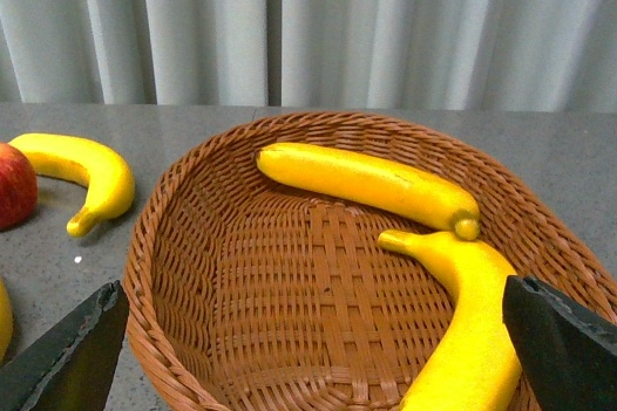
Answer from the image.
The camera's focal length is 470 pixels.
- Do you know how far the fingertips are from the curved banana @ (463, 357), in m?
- 0.150 meters.
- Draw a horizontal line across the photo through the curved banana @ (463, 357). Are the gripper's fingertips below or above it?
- Above.
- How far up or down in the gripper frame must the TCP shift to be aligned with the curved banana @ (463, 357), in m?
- 0.104 meters down.
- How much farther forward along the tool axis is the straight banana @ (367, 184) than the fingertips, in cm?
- 24.3 centimeters.
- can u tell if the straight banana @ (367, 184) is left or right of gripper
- Right.
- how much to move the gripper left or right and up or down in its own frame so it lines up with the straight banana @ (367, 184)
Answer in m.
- 0.073 meters right, 0.113 meters down.
